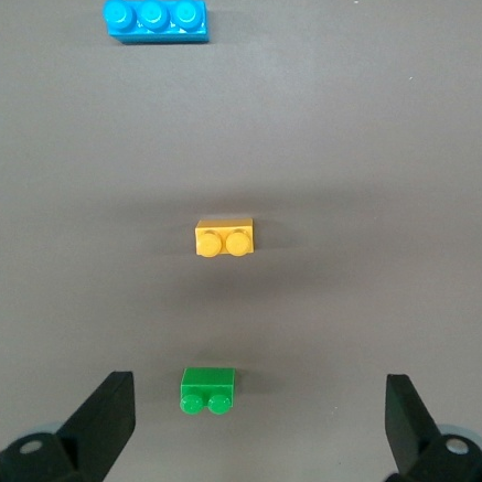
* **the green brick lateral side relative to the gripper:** left
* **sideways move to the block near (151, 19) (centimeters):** 12.0 to the left
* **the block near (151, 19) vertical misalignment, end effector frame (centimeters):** 23.2 up
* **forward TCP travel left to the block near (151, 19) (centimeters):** 25.9
